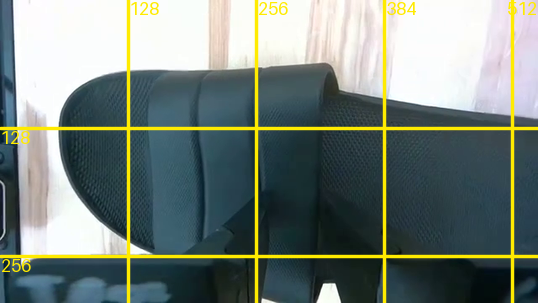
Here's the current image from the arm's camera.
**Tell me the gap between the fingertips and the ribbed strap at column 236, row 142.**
Distance from the claw tips to the ribbed strap at column 236, row 142 is estimated at 3.3 centimeters.

